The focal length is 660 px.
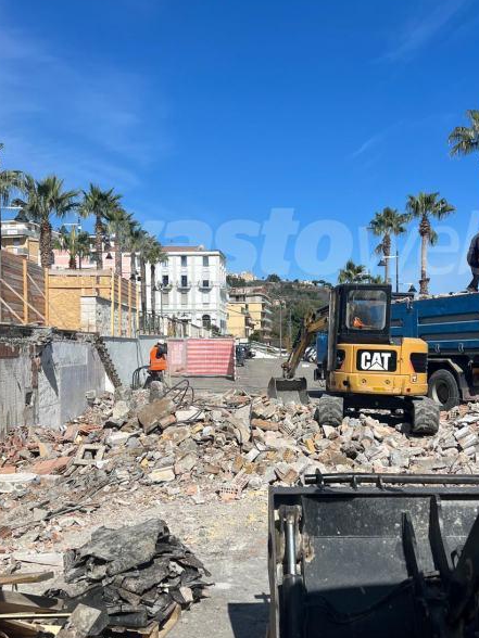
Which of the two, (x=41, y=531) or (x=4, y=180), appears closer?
(x=41, y=531)

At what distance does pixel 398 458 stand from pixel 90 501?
472 cm

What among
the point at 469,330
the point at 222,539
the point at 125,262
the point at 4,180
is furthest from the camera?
the point at 125,262

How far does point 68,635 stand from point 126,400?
1455cm

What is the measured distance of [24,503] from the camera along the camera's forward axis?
951cm

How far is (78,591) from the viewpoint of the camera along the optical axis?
5140 millimetres

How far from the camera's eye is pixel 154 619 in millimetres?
5085

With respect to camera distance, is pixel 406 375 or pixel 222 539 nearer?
pixel 222 539

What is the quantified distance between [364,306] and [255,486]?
489cm

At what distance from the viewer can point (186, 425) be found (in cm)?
1208

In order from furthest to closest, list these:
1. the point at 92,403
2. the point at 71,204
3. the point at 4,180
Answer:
the point at 71,204 → the point at 4,180 → the point at 92,403

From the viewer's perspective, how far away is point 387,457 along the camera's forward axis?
10.5m

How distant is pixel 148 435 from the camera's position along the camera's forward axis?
478 inches

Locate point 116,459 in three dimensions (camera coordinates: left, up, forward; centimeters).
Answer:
(203, -234, 1101)

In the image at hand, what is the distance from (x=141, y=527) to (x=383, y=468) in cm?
539

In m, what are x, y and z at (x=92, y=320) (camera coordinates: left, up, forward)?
(5.23, -0.08, 24.06)

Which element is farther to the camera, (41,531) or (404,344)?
(404,344)

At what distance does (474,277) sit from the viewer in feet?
74.4

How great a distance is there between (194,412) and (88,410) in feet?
25.1

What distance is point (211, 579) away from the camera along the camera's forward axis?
6357 millimetres

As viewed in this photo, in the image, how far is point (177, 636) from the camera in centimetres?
512

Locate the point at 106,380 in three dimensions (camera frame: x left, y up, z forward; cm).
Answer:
(457, -214, 2313)

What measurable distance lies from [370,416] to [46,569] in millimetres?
9370
